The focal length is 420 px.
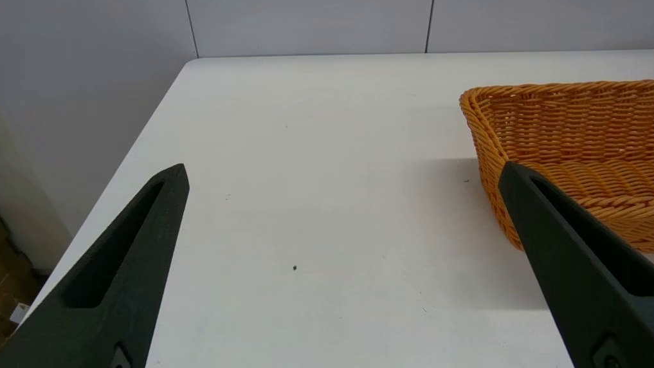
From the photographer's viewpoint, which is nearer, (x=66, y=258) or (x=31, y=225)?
(x=66, y=258)

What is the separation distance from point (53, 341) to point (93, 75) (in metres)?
0.78

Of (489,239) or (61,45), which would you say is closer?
(489,239)

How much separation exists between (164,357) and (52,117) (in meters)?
0.67

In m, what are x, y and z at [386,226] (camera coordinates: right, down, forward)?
(0.058, 0.041, 0.405)

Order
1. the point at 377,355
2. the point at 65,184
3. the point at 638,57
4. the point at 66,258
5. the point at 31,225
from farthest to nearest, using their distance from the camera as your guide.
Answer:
the point at 31,225, the point at 65,184, the point at 638,57, the point at 66,258, the point at 377,355

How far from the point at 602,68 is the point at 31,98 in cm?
98.7

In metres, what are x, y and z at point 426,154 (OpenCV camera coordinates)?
(0.116, -0.034, 0.492)

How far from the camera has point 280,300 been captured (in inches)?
13.34

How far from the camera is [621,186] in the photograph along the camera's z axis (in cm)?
42.6

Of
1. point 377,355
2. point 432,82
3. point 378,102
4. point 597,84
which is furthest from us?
point 432,82

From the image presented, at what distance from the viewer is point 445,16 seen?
0.67 metres

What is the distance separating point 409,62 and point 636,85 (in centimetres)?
33.4

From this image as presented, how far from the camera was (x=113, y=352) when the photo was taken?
71mm

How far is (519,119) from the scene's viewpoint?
433mm

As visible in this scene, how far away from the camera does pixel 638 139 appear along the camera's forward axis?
44.8cm

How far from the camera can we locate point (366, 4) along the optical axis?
65.5 cm

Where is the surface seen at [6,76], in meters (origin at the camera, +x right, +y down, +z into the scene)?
(-0.564, -0.189, 0.715)

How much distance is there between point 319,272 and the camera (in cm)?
36.1

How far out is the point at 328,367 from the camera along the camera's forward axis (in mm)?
296

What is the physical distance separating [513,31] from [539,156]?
1.119 feet

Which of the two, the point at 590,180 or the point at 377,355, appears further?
the point at 590,180

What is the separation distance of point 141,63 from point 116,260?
2.344 feet
